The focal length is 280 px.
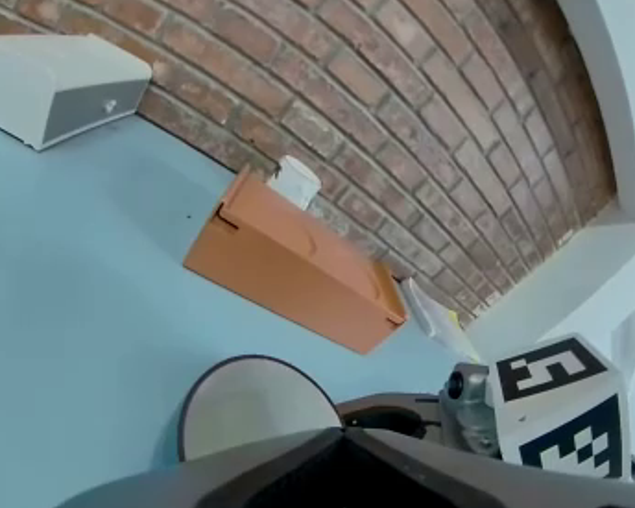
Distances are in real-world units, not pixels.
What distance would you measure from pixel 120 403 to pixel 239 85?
0.460m

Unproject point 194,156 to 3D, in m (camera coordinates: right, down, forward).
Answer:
(-0.202, -0.165, 0.441)

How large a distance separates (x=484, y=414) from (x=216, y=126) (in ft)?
1.698

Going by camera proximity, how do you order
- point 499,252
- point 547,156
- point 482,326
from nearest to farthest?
point 547,156 < point 499,252 < point 482,326

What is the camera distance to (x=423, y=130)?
19.43 inches

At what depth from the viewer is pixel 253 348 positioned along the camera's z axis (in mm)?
235

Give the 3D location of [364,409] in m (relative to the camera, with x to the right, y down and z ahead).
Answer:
(0.030, 0.101, 0.162)

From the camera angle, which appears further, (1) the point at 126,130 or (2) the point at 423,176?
(2) the point at 423,176

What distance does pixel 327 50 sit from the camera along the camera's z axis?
1.339ft

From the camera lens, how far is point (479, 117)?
484 mm

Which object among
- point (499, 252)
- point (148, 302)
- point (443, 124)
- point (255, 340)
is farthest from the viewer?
point (499, 252)

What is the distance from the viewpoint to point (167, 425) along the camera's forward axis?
140 mm

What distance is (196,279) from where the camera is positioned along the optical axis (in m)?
0.250

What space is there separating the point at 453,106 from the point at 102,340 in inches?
23.83

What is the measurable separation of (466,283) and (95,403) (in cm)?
82.1

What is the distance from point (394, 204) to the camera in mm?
572

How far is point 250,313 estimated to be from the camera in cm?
26.5

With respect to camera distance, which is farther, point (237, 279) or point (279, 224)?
point (279, 224)

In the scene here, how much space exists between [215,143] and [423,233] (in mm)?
470

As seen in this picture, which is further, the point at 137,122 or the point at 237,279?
the point at 137,122

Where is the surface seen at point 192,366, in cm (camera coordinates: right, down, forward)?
(-9.2, 8.0, 18.4)

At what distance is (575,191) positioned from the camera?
1.942ft

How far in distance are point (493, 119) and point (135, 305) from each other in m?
0.653
